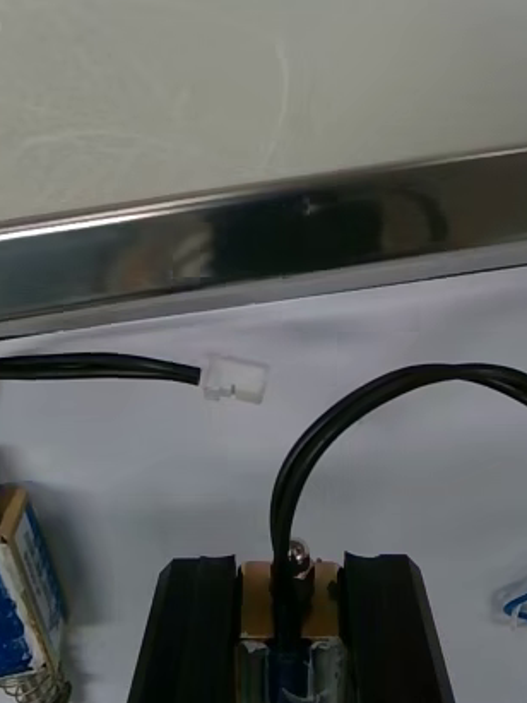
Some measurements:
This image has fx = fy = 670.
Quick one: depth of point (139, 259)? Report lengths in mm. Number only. 84
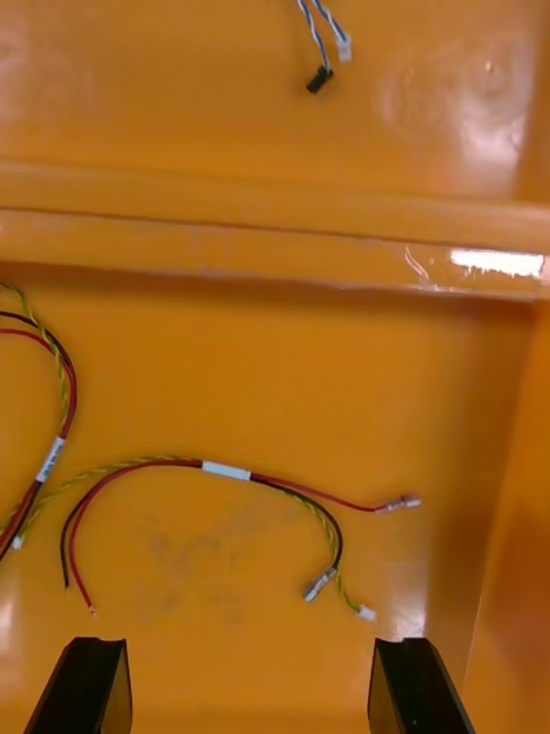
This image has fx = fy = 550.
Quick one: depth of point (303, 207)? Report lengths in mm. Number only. 174
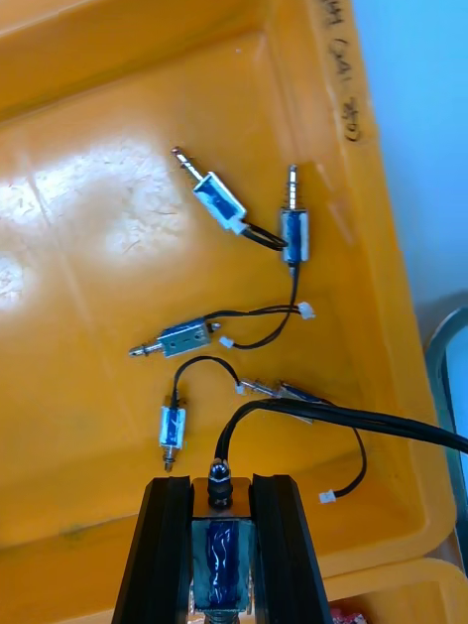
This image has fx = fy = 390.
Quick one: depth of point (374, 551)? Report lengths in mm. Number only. 213
